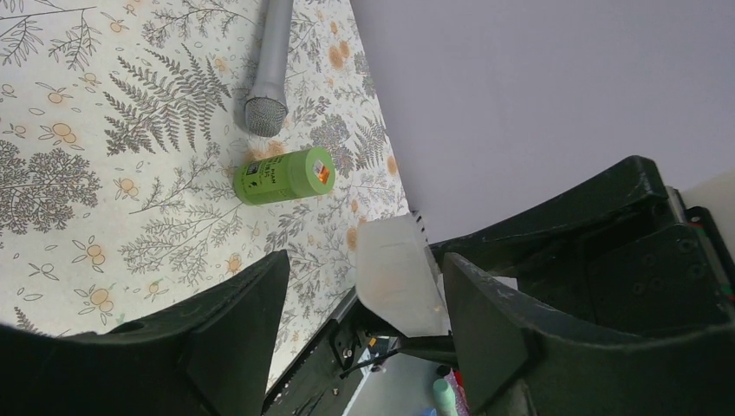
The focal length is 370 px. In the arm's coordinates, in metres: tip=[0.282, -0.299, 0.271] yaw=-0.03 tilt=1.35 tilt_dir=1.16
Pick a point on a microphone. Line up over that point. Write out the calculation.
Microphone: pixel (266, 110)
Where the gripper would land: (72, 281)
Error right in the picture ≈ 0.135 m
Error up in the picture ≈ 0.197 m
Picture right, in the arm's axes = (cos(yaw), sin(yaw)) = (cos(-0.03), sin(-0.03)) = (1.000, -0.030)
Picture up, in the arm's axes = (-sin(yaw), cos(yaw)) = (0.030, 1.000)
Move = error right * picture right + error up * picture up = 0.135 * (1.000, -0.030) + 0.197 * (0.030, 1.000) = (0.141, 0.193) m
Target = tip + move = (0.282, -0.299) + (0.141, 0.193) = (0.423, -0.106) m
Distance to move = sqrt(0.141^2 + 0.193^2) = 0.239 m
Already lined up (within 0.02 m)? 0.239 >= 0.02, so no
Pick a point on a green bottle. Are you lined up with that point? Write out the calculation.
Green bottle: pixel (295, 175)
Where the gripper would land: (72, 281)
Error right in the picture ≈ 0.136 m
Error up in the picture ≈ 0.110 m
Picture right, in the arm's axes = (cos(yaw), sin(yaw)) = (cos(-0.03), sin(-0.03)) = (1.000, -0.030)
Picture up, in the arm's axes = (-sin(yaw), cos(yaw)) = (0.030, 1.000)
Move = error right * picture right + error up * picture up = 0.136 * (1.000, -0.030) + 0.110 * (0.030, 1.000) = (0.139, 0.106) m
Target = tip + move = (0.282, -0.299) + (0.139, 0.106) = (0.421, -0.193) m
Distance to move = sqrt(0.139^2 + 0.106^2) = 0.175 m
Lined up (within 0.02 m)? 0.175 >= 0.02, so no
